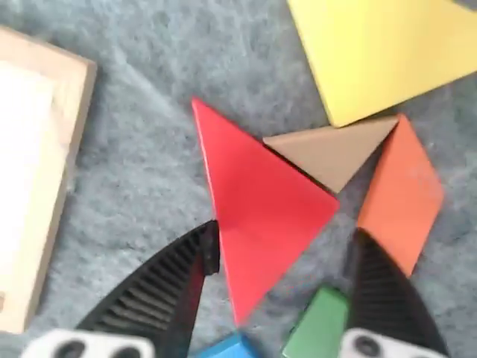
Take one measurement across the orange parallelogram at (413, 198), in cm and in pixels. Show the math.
Physical size ≈ 2.8 cm
Edge pixels: (370, 183), (439, 208)
Size in the image = √((439 - 370)² + (208 - 183)²) = 73 px
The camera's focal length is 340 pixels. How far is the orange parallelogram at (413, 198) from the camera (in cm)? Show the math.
Distance from the camera = focal length × physical size / size in the image = 340 × 2.8 / 73 = 13.0 cm
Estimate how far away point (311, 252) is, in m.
0.144
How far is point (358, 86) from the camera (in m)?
0.115
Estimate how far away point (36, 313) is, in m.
0.154
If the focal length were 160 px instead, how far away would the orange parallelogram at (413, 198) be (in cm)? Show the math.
Distance from the camera = focal length × physical size / size in the image = 160 × 2.8 / 73 = 6.1 cm
